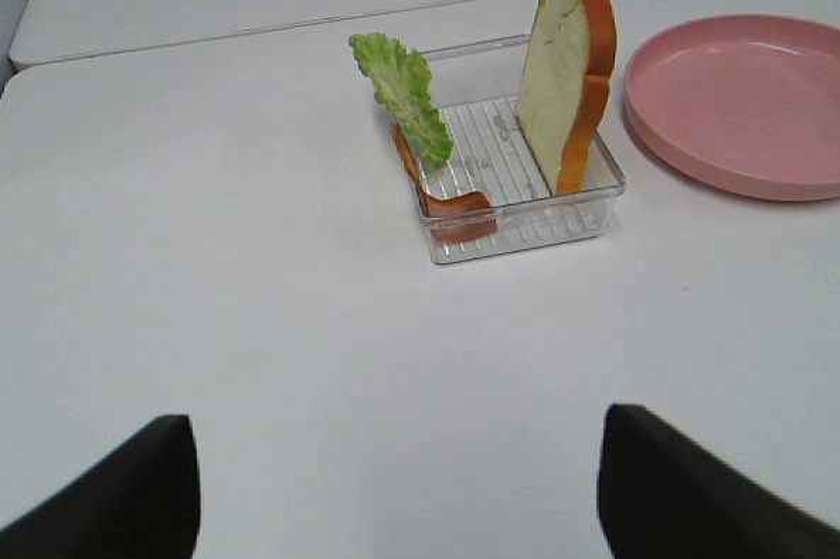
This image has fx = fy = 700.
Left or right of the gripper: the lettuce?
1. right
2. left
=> 1
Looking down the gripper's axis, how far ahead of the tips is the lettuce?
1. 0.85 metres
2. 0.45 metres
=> 2
